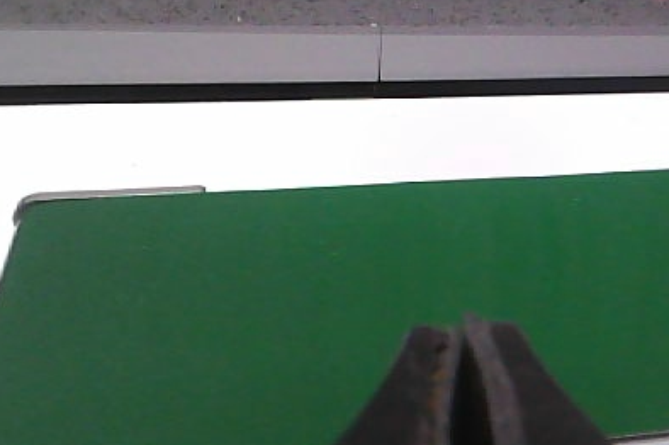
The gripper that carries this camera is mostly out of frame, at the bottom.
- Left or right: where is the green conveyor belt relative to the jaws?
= left
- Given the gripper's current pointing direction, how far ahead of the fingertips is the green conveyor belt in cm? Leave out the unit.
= 18.6
